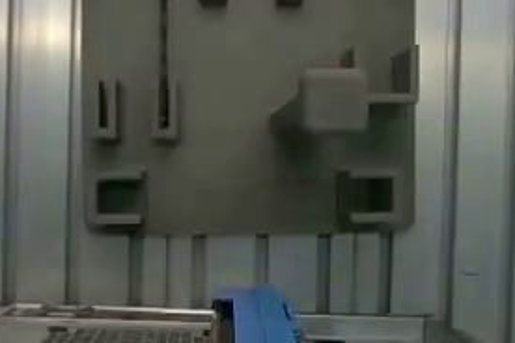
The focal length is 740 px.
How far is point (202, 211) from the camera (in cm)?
46.5
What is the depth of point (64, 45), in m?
0.468
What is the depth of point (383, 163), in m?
0.467
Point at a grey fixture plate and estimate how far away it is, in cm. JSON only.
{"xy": [265, 122], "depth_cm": 46.4}
